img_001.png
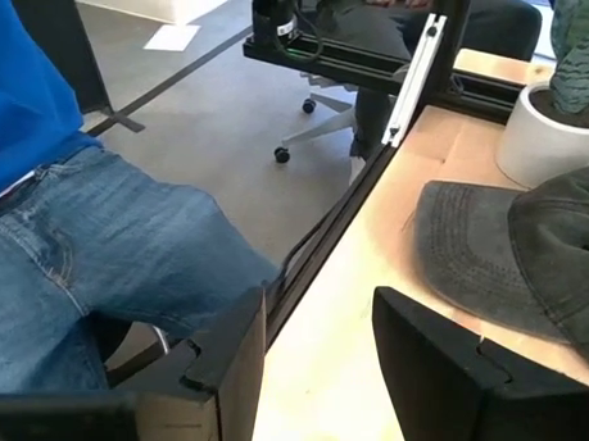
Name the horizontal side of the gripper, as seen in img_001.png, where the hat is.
Right.
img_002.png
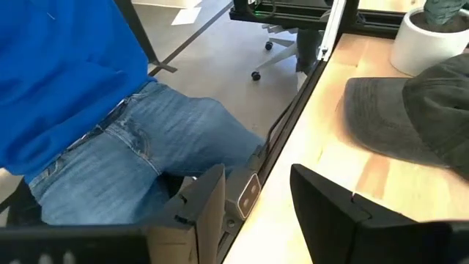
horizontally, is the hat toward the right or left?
Right.
